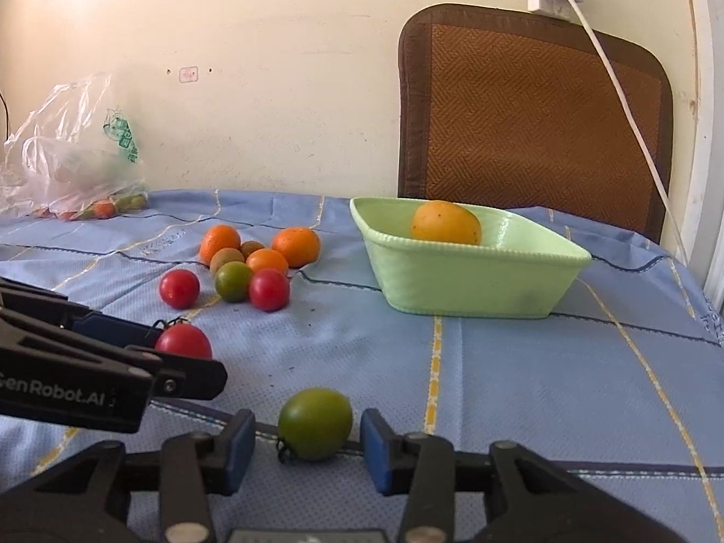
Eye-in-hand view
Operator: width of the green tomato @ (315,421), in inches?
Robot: 1.1 inches
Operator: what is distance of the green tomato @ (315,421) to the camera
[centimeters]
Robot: 13.8 centimeters
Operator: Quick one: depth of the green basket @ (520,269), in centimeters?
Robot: 23.3 centimeters
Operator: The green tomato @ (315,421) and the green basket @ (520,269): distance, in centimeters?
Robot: 17.9 centimeters
